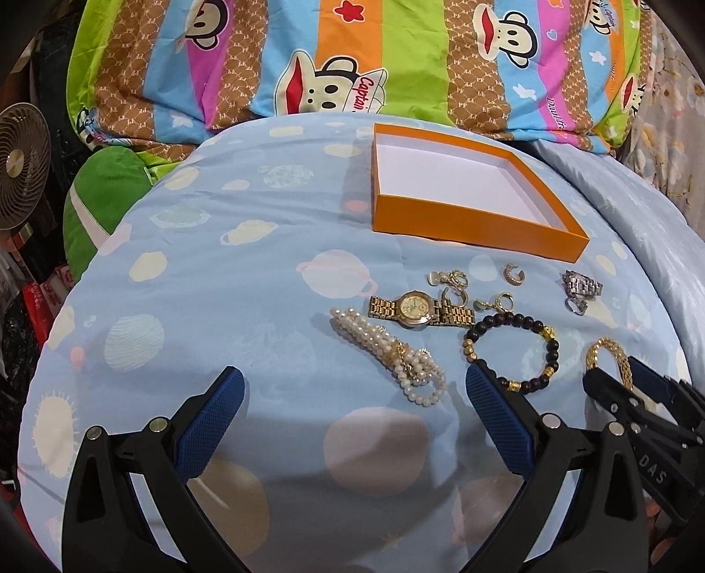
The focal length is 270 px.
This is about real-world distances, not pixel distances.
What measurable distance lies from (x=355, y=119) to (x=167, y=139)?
37.7 centimetres

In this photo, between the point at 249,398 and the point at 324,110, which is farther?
the point at 324,110

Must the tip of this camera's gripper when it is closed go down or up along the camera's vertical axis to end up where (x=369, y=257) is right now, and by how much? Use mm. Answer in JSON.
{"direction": "up", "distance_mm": 54}

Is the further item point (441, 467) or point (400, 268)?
point (400, 268)

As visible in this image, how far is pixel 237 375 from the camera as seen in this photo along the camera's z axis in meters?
0.10

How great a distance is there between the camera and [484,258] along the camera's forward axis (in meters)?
0.18

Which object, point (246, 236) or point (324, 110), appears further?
point (324, 110)

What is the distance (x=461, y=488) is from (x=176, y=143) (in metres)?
0.65

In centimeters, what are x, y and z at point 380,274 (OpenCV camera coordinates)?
(1.8, -0.8, 17.1)

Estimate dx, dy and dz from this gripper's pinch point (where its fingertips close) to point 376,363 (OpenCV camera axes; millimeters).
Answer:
(12, 4, 1)

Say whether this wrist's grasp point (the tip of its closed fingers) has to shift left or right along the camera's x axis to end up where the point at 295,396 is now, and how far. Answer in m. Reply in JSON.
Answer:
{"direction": "left", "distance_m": 0.026}

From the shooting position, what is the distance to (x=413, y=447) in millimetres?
104

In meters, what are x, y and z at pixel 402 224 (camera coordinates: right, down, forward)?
(0.036, -0.045, 0.189)

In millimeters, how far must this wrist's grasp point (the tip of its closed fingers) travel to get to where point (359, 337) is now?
11

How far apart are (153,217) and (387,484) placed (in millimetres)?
282

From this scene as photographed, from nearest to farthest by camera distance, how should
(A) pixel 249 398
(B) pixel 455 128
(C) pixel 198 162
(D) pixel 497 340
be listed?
(A) pixel 249 398 → (D) pixel 497 340 → (C) pixel 198 162 → (B) pixel 455 128

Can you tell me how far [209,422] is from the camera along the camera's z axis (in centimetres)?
7.7

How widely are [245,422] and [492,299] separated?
162 mm

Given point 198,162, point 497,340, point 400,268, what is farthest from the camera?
point 198,162

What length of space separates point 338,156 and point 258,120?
0.24 meters

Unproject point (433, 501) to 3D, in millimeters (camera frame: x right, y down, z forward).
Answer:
(35, 94, 86)

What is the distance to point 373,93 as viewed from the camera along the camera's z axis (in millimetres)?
430

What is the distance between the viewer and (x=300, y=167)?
267 mm

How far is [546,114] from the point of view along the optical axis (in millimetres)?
434

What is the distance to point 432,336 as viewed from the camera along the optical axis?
144 millimetres

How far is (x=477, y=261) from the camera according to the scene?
0.18 m

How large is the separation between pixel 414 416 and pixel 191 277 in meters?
0.16
